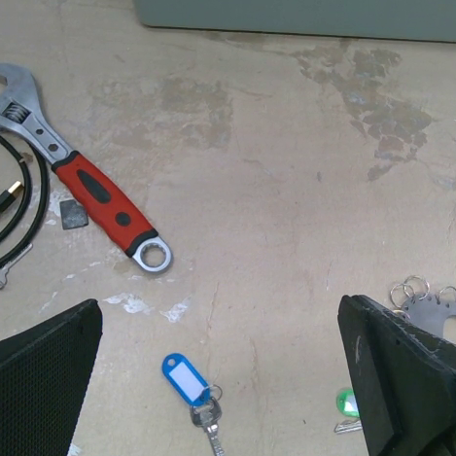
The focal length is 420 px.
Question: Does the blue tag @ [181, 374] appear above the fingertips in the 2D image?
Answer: No.

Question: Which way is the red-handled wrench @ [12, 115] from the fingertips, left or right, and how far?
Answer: The lateral move that lines the hand up with the red-handled wrench @ [12, 115] is 0.21 m to the left.

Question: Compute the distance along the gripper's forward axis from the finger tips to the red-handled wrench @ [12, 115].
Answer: To be level with the red-handled wrench @ [12, 115], the gripper must still advance 0.25 m.

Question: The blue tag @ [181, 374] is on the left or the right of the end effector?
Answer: Horizontally, the blue tag @ [181, 374] is offset from the gripper to the left.

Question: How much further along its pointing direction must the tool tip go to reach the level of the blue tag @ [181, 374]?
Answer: Measured along the approach axis, the fingertips are short of the blue tag @ [181, 374] by 0.06 m.

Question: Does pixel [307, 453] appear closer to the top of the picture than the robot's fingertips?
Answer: No.

